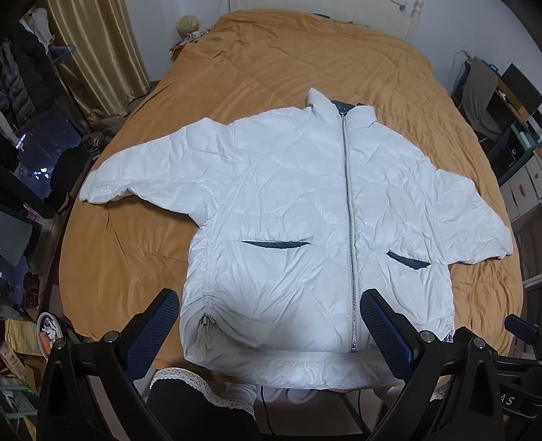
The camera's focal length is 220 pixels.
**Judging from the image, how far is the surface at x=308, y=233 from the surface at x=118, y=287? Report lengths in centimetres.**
40.8 cm.

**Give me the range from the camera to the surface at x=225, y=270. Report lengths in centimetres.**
34.0 cm.

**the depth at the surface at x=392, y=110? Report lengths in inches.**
25.8 in.

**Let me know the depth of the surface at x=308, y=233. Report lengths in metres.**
0.380 m.

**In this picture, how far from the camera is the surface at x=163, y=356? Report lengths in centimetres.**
31.3 cm.

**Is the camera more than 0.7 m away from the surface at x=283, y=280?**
No.

